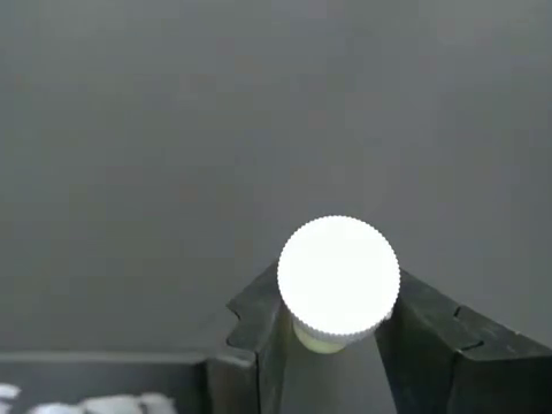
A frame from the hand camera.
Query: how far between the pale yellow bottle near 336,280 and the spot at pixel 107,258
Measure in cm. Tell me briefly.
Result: ~10.7 centimetres
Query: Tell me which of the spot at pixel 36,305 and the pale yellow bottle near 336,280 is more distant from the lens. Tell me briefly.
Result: Probably the spot at pixel 36,305.
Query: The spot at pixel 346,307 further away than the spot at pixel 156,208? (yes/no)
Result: no
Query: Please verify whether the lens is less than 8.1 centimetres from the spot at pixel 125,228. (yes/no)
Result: no
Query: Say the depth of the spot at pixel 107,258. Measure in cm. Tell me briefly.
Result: 14.9 centimetres.
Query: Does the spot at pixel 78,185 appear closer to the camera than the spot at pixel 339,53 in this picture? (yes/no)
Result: yes
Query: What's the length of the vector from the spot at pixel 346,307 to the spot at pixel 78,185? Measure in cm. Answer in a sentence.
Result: I get 13.4 centimetres.
